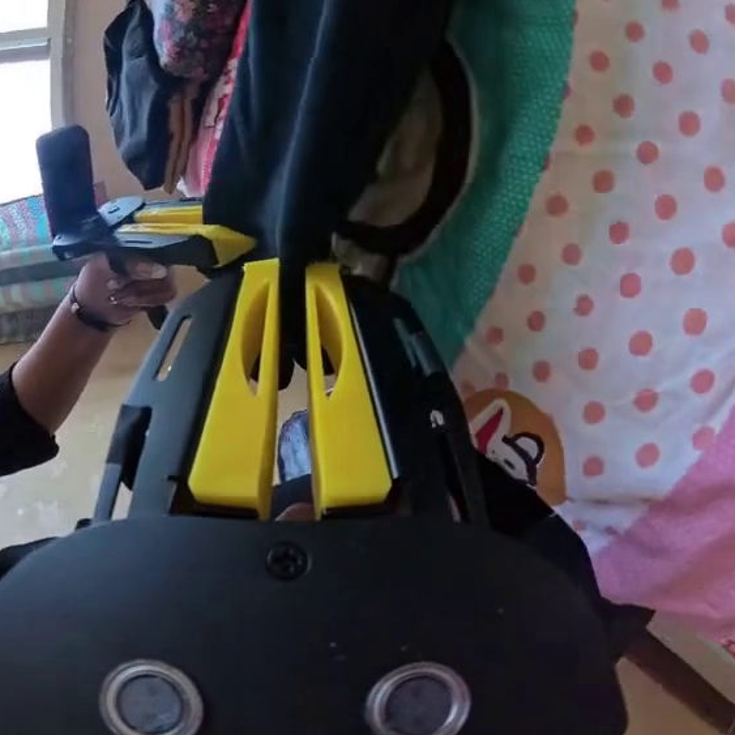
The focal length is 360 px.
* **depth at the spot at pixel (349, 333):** 0.09 metres.
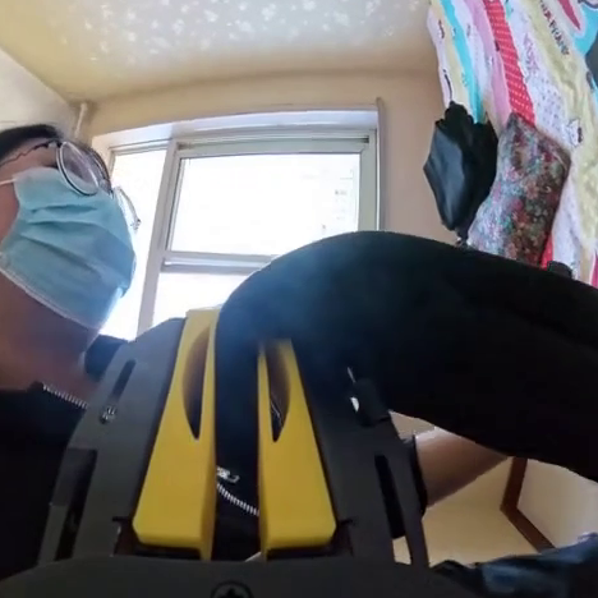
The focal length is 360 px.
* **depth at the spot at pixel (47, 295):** 0.24 metres.
